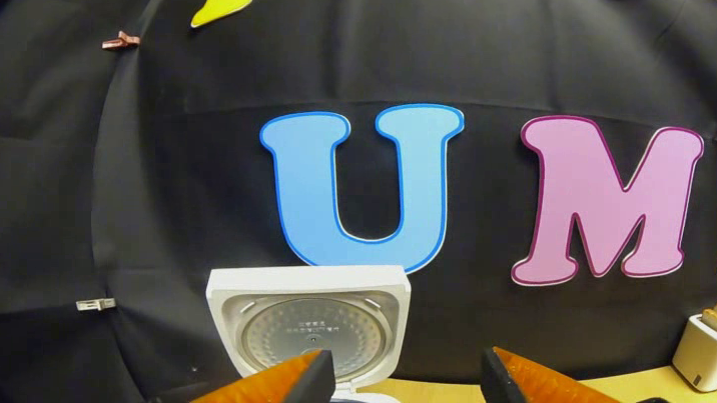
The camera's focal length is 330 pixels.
Input: Say the depth of the point at (373, 369). Roughly is fine.
Output: 427 mm
Input: Say the depth of the point at (482, 180). Roughly is fine.
Output: 446 mm
Input: Say the depth of the point at (314, 10). Roughly is fine.
Output: 489 mm
